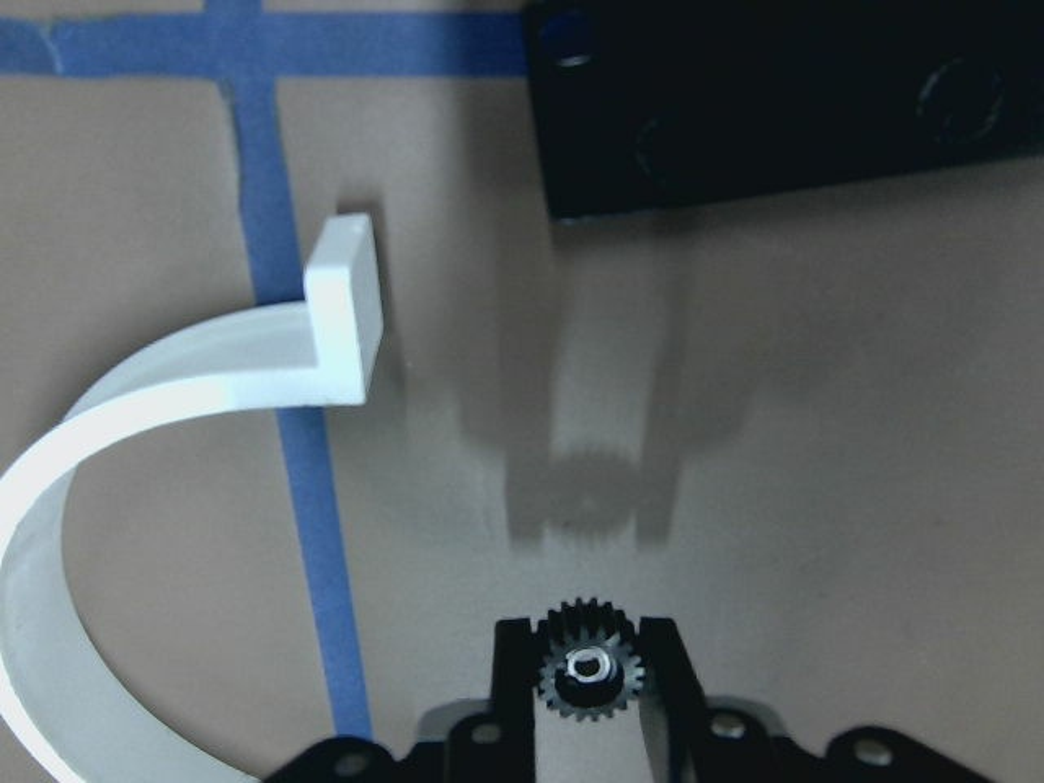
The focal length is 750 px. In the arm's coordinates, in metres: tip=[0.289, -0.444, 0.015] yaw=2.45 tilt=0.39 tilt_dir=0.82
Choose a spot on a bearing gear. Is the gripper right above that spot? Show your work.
Bearing gear: pixel (584, 672)
Going straight down, the gripper lands at: (584, 665)
Gap right in the picture ~ 0.000 m
Gap up in the picture ~ 0.003 m
Picture right, in the arm's axes = (cos(yaw), sin(yaw)) = (cos(2.45), sin(2.45)) = (-0.770, 0.638)
Picture up, in the arm's axes = (-sin(yaw), cos(yaw)) = (-0.638, -0.770)
Move = gap right * picture right + gap up * picture up = 0.000 * (-0.770, 0.638) + 0.003 * (-0.638, -0.770) = (-0.002, -0.002) m
New position = tip + move = (0.289, -0.444) + (-0.002, -0.002) = (0.287, -0.446) m
Distance to move = sqrt((-0.002)**2 + (-0.002)**2) = 0.003 m
Lined up (within 0.02 m)? 0.003 < 0.02, so yes
